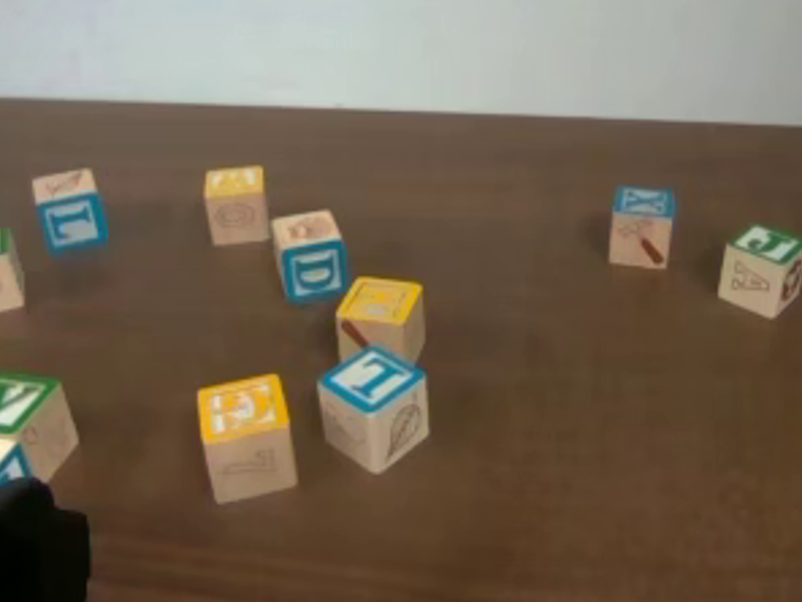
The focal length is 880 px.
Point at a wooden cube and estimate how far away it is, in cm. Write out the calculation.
Location: (242, 408)
Edges: (236, 384), (258, 496)
Apparent size = √((258 - 236)² + (496 - 384)²) = 114 px
Real size ≈ 4.2 cm
Depth = focal length × real size / apparent size = 880 × 4.2 / 114 = 32.4 cm
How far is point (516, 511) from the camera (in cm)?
32.0
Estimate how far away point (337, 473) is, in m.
0.336
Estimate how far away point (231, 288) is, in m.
0.447
